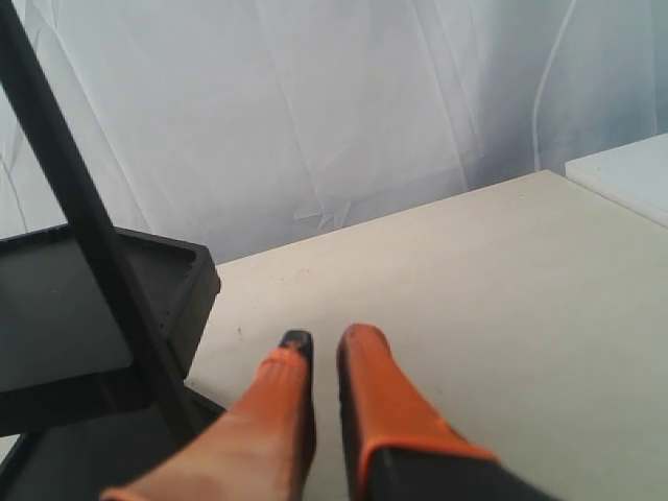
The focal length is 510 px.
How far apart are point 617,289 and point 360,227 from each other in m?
0.30

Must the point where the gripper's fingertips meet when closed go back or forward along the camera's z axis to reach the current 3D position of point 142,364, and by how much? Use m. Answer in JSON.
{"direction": "forward", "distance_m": 0.085}

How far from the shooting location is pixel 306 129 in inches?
25.22

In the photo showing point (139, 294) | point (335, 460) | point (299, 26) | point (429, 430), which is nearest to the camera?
point (429, 430)

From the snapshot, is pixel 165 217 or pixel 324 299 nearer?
pixel 324 299

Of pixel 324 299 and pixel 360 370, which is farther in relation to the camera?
pixel 324 299

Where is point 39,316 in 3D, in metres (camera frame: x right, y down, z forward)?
(-0.163, 0.049, 0.288)

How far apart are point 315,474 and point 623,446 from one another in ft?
0.61

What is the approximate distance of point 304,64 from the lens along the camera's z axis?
605 mm

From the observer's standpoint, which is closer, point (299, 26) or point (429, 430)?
point (429, 430)

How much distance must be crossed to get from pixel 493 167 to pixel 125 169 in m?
0.47

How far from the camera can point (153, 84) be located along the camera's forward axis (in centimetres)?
60.8

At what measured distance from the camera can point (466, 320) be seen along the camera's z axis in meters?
0.43

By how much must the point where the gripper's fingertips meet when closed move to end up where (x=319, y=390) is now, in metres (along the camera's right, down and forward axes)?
(-0.010, 0.096, 0.285)

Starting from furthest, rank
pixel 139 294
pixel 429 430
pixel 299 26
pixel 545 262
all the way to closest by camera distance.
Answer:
pixel 299 26
pixel 545 262
pixel 139 294
pixel 429 430

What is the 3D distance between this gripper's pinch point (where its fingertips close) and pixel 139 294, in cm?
11.0

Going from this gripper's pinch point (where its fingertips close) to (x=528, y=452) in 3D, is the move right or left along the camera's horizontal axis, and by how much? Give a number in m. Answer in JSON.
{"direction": "right", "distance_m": 0.117}

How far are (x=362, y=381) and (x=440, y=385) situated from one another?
30.7 centimetres

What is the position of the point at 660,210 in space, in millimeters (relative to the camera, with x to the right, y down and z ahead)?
(306, -17, 486)

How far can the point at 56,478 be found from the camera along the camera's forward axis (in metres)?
0.39

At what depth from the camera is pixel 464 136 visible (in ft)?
2.15

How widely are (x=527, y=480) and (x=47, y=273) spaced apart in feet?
1.08

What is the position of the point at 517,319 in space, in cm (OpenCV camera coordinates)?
(14.8, 7.4, 41.6)

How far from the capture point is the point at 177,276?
0.913 feet

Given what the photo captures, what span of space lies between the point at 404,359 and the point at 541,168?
0.39 meters

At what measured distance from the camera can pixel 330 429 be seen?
0.37 metres

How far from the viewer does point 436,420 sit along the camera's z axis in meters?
0.08
